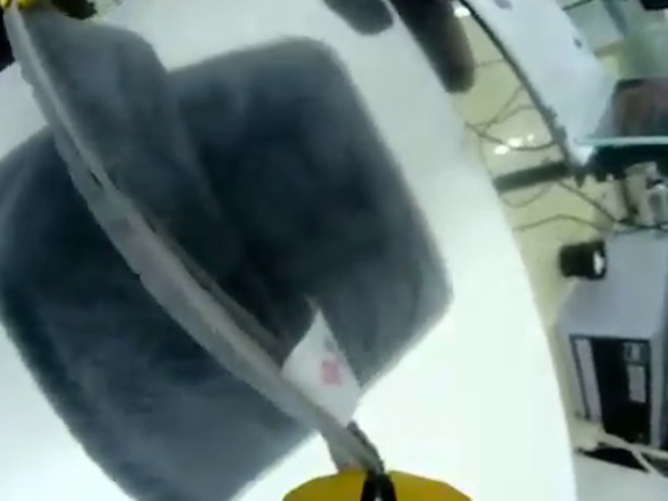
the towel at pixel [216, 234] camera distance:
24.8 centimeters.
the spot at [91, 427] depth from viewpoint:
17.8 centimeters.
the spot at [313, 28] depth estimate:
32.1 centimeters.
